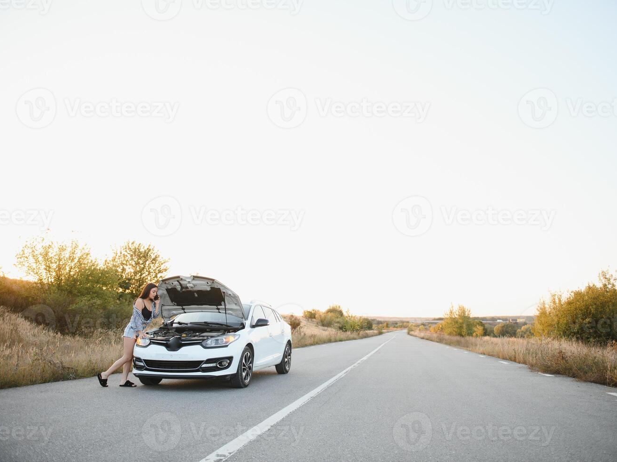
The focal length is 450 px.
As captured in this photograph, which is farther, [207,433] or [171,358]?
[171,358]

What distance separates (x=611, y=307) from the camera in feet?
78.8

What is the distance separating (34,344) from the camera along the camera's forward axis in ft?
40.2

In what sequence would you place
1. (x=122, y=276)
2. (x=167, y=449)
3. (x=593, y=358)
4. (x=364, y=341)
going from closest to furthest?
1. (x=167, y=449)
2. (x=593, y=358)
3. (x=122, y=276)
4. (x=364, y=341)

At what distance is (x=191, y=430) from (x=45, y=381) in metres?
5.33

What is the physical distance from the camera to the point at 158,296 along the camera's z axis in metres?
9.23

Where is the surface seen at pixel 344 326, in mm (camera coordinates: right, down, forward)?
(6007, 16049, 74177)

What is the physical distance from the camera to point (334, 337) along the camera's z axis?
4070 cm

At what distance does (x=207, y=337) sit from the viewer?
27.8ft

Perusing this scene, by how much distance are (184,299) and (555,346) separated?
11685 mm

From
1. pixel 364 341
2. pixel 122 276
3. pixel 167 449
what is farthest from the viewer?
pixel 364 341

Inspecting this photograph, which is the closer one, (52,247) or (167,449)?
(167,449)

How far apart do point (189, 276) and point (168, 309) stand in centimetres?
168

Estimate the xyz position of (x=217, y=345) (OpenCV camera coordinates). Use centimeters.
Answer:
(-170, 215, 838)

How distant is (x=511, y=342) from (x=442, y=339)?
2392 centimetres

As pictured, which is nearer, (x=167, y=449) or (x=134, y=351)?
(x=167, y=449)

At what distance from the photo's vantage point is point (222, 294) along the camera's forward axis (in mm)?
9380

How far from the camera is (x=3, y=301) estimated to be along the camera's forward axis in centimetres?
2389

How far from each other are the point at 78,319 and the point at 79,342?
358 inches

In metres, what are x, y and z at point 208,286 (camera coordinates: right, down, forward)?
(-2.05, 1.14, 9.18)

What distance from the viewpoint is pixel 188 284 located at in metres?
9.09

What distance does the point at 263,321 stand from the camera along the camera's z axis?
9.73 metres

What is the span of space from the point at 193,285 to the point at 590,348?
1187cm
